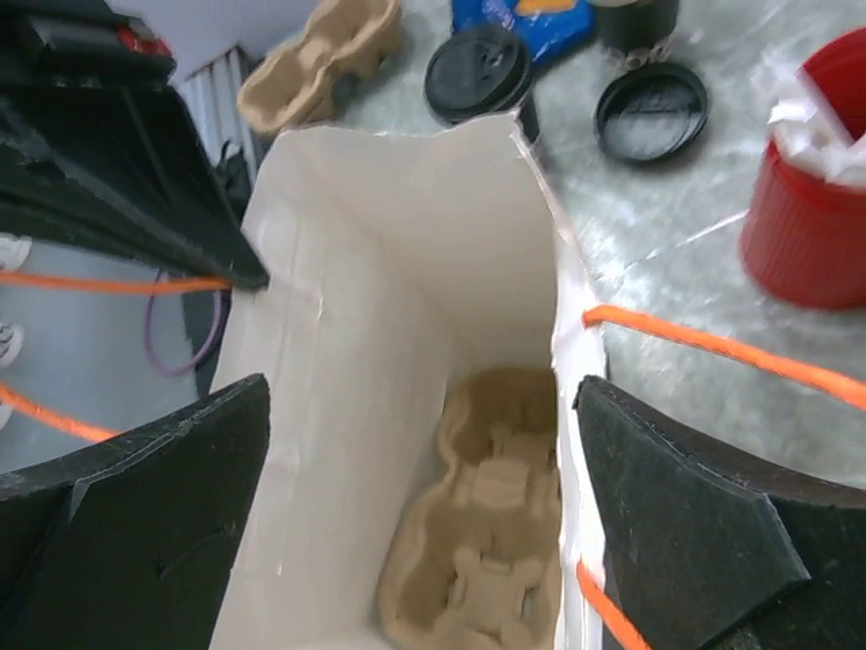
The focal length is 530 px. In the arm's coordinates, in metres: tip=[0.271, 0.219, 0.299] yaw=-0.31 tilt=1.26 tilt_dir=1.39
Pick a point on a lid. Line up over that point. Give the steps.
Lid: at (651, 114)
Spot straight below the gripper: (581, 472)
Offset right in the image: about 0.087 m
Offset up in the image: about 0.298 m
Image right, in the arm's axes = (cos(yaw), sin(yaw)) = (cos(-0.31), sin(-0.31)) = (0.952, -0.305)
Image up, in the arm's axes = (-sin(yaw), cos(yaw)) = (0.305, 0.952)
Move = offset right * image right + offset up * image up = 0.087 * (0.952, -0.305) + 0.298 * (0.305, 0.952) = (0.174, 0.257) m
New position = tip + move = (0.271, 0.219) + (0.174, 0.257) = (0.445, 0.476) m
Distance to move = sqrt(0.174^2 + 0.257^2) = 0.310 m
Lined up to begin with (within 0.02 m)? 0.310 >= 0.02, so no
